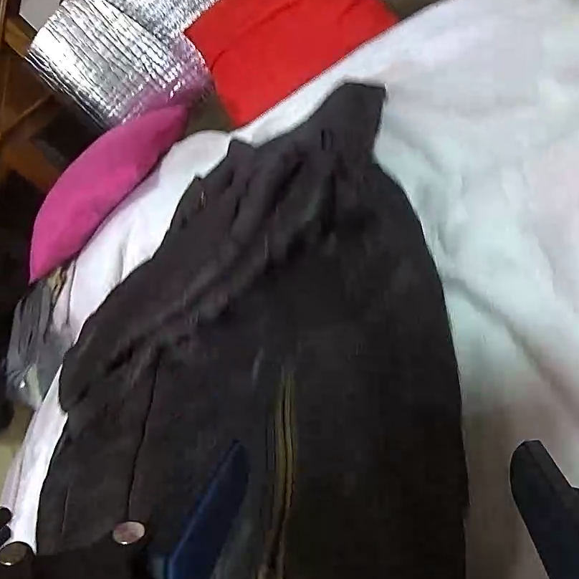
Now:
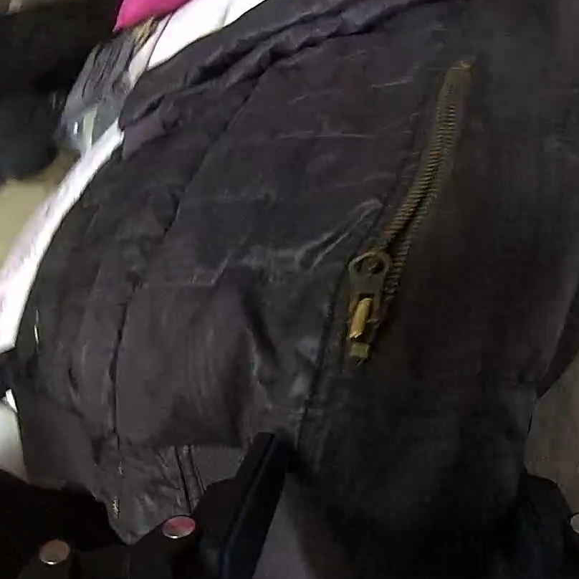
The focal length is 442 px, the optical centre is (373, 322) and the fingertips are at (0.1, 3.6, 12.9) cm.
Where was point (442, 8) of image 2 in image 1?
[270, 292]
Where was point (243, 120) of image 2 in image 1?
[154, 424]
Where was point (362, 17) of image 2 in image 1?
[214, 307]
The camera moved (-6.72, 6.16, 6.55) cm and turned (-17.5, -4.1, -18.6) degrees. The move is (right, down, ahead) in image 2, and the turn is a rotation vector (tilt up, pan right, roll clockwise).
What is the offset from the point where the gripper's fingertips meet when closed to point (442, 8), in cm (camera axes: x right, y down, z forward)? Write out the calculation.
Same point in image 1: (270, 292)
Lens distortion: too large to triangulate
Depth by eye ≈ 22.0 cm
Right of the camera ≈ 4.3 cm
Down from the camera ≈ -19.4 cm
Offset = (right, down, depth) − fingertips = (4.3, -19.4, 22.0) − (0.1, 3.6, 12.9) = (4.2, -23.0, 9.1) cm
Between the fingers? no
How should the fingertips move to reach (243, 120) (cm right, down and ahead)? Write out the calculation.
Same point in image 1: (154, 424)
Lens distortion: too large to triangulate
Depth by eye ≈ 25.6 cm
Right of the camera ≈ -8.4 cm
Down from the camera ≈ -13.1 cm
Offset = (right, down, depth) − fingertips = (-8.4, -13.1, 25.6) − (0.1, 3.6, 12.9) = (-8.5, -16.7, 12.7) cm
Between the fingers? no
